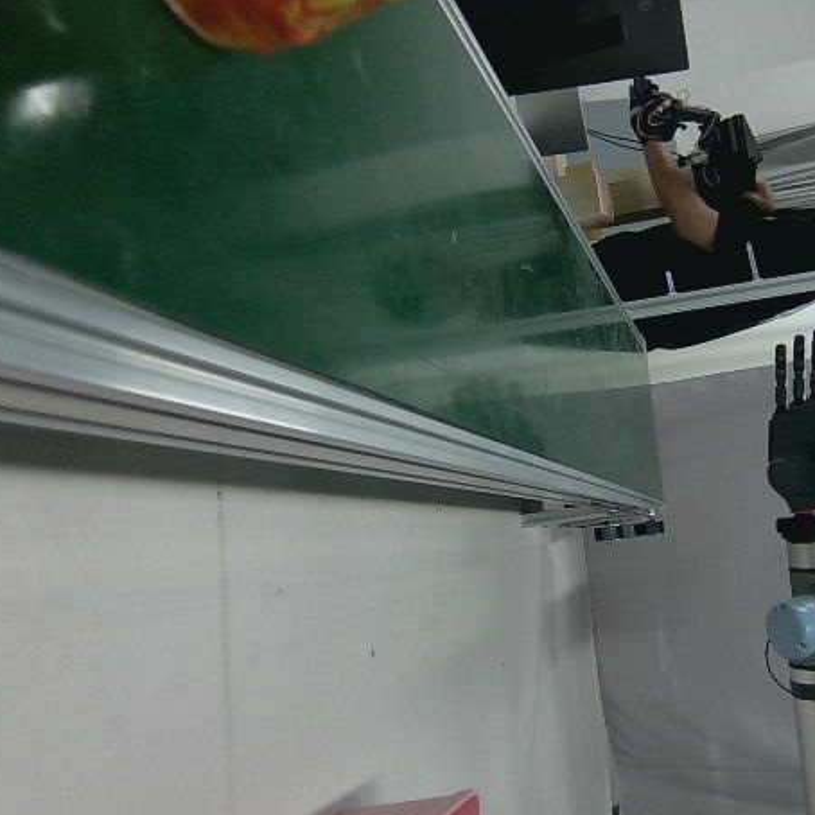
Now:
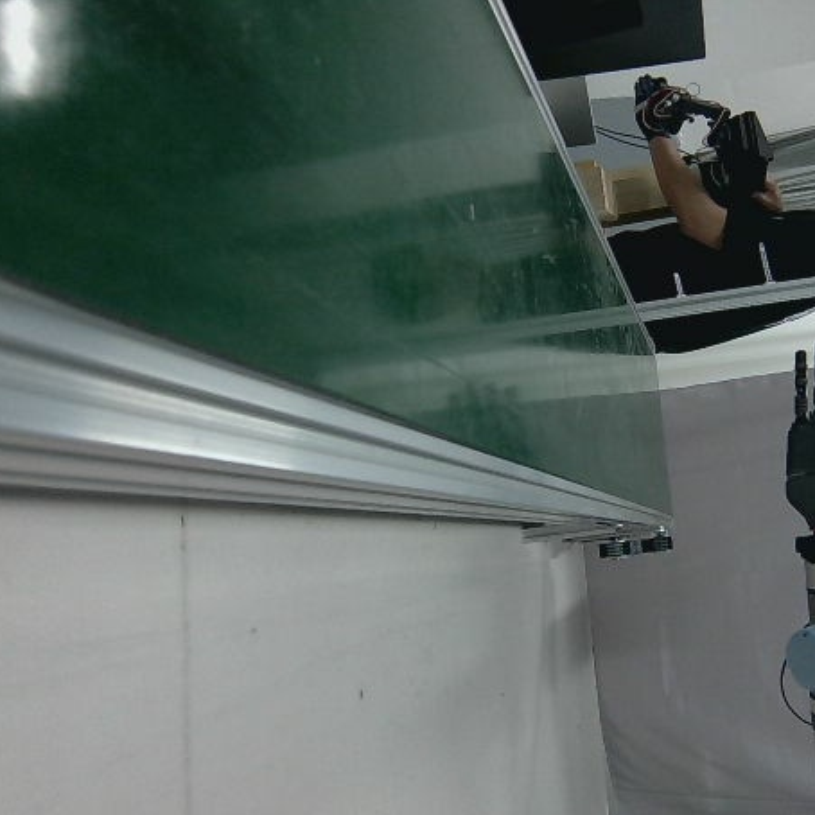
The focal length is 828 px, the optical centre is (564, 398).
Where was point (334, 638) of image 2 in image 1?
[349, 602]
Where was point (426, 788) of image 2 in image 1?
[432, 742]
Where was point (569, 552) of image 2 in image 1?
[568, 538]
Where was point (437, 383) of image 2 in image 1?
[428, 373]
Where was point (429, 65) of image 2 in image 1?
[420, 121]
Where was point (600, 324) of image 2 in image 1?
[582, 323]
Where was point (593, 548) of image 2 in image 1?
[589, 532]
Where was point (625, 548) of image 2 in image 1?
[619, 532]
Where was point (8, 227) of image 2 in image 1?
[162, 277]
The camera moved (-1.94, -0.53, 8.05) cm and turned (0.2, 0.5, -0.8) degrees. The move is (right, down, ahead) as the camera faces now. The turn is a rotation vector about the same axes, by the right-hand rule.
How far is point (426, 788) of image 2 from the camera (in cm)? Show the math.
In image 1: (432, 742)
Lens distortion: small
Corrected for the turn = (432, 742) rotated by (-0.2, -0.5, 0.8) degrees = (420, 744)
Shift in y = 744 - 788 = -44 px
Pixels from centre = 744 - 398 = 346 px
Depth = (focal length × move down - pixels from centre × move ahead) / shift = (828 × (-0.53) - 346 × 8.05) / (-44) = (-438.84 - 2785.3) / (-44) = -3224.14 / (-44) = 73.3 cm
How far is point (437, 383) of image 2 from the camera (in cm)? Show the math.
In image 1: (428, 373)
Lens distortion: small
Corrected for the turn = (428, 373) rotated by (-0.2, -0.5, 0.8) degrees = (421, 374)
Shift in x = 421 - 437 = -16 px
Pixels from centre = 421 - 564 = -143 px
Depth = (focal length × move right - pixels from centre × move ahead) / shift = (828 × (-1.94) - (-143) × 8.05) / (-16) = (-1606.32 - (-1151.15)) / (-16) = -455.17 / (-16) = 28.4 cm
